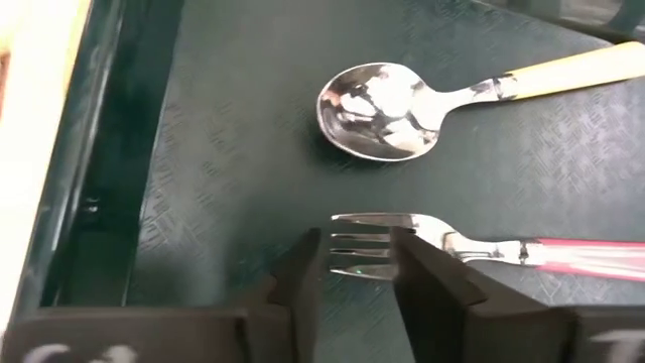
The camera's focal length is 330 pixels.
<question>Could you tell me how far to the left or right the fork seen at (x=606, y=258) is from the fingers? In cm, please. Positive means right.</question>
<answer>11.5</answer>
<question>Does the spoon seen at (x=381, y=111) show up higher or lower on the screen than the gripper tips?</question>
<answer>Higher.</answer>
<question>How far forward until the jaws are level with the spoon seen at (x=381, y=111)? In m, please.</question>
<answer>0.020</answer>
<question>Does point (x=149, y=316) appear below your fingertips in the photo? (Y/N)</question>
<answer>Y.</answer>
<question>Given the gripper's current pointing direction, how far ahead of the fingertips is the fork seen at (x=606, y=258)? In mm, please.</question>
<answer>28</answer>
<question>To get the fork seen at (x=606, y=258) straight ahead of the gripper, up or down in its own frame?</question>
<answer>down</answer>
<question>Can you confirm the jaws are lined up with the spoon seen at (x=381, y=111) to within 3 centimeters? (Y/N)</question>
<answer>N.</answer>
